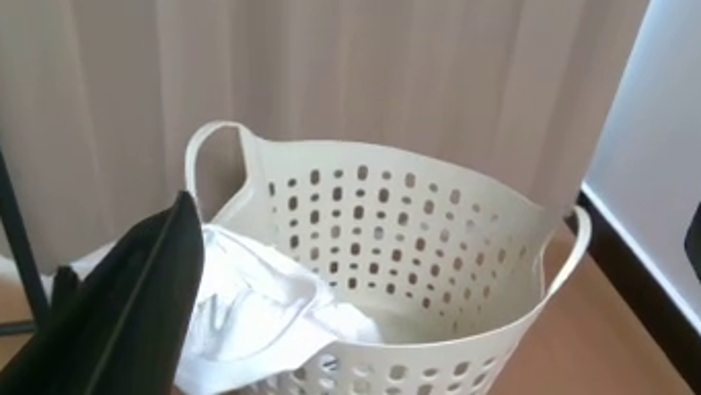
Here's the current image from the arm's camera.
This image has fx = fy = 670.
How far back from the lens is the surface at (303, 358)? about 0.638 meters
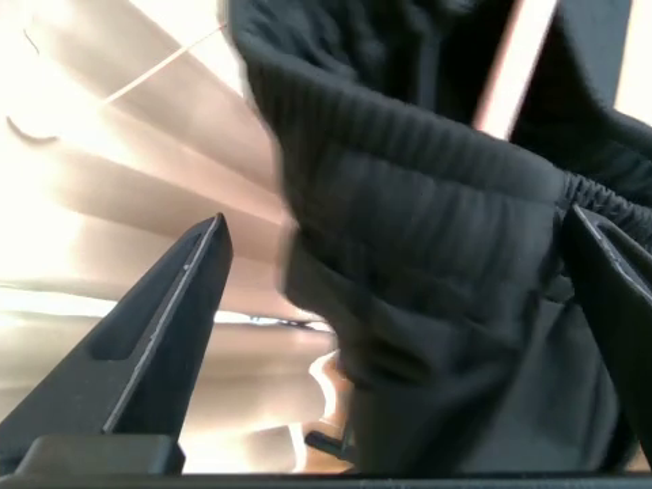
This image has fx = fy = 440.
How far back from the lens is the surface at (265, 341)? about 1.061 meters
